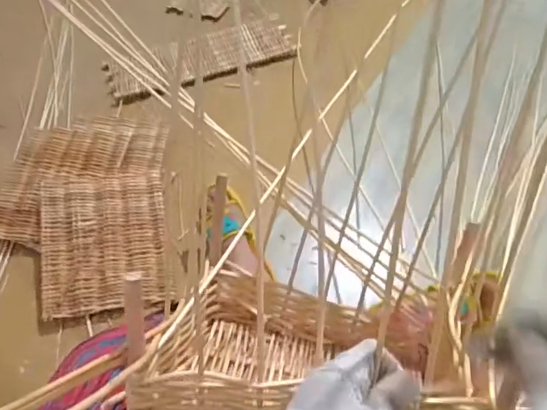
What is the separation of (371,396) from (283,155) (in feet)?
2.877

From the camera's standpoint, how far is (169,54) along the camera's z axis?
138.9 centimetres

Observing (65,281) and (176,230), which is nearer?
(65,281)

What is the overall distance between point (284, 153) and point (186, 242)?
1.153ft

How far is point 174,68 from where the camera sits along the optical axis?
1.303 meters

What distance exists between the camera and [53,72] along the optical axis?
138.3cm

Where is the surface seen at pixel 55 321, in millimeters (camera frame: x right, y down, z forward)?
(-414, 222, 937)

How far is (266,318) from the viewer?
67.8 centimetres

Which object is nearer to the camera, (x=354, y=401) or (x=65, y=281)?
(x=354, y=401)

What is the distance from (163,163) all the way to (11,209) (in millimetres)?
334

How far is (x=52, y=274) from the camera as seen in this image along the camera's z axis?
93.8 cm

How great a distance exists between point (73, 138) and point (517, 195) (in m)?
0.985

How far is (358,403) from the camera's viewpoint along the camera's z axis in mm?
364

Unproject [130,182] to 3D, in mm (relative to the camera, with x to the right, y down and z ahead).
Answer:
(-312, -49, 1067)

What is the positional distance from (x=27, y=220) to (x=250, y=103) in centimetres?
61.4

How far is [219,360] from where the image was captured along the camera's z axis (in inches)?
24.48

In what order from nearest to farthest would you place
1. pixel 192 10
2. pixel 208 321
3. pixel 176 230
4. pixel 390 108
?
pixel 208 321
pixel 176 230
pixel 390 108
pixel 192 10

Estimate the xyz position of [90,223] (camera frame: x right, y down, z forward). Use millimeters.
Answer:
(-376, 38, 1011)

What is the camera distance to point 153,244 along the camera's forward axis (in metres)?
1.014

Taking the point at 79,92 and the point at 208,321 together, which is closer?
the point at 208,321

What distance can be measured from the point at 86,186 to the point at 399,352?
72.5 cm

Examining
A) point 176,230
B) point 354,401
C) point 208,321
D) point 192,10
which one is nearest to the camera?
point 354,401

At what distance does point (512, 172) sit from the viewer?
1014 mm
